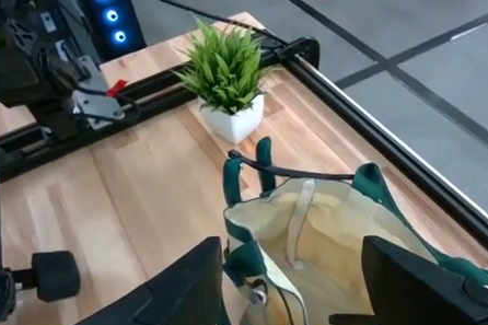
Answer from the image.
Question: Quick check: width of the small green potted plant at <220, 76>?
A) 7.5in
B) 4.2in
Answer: B) 4.2in

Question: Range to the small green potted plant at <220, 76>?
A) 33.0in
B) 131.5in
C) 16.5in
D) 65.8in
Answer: C) 16.5in

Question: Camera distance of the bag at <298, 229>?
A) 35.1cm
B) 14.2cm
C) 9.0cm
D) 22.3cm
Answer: A) 35.1cm

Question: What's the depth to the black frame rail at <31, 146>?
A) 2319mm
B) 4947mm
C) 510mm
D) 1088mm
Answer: C) 510mm

